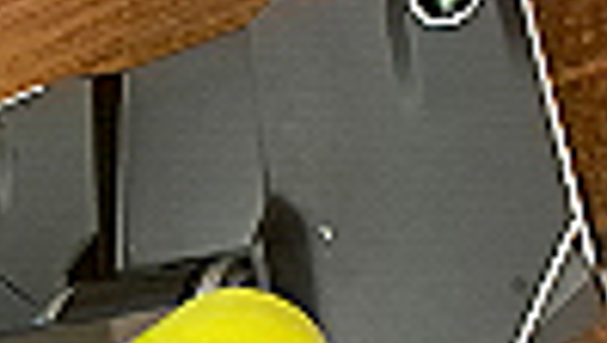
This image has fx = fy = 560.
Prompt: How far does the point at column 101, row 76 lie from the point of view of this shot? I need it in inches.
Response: Around 24.1 inches.

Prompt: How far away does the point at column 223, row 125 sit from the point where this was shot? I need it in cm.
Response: Its depth is about 55.9 centimetres.

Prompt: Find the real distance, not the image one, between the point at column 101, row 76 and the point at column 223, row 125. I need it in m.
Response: The distance is about 0.166 metres.

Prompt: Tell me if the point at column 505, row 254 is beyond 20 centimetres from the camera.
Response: yes

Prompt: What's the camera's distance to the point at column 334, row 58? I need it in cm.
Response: It's roughly 48.4 centimetres from the lens.

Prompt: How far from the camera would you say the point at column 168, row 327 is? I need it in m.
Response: Around 0.136 metres.

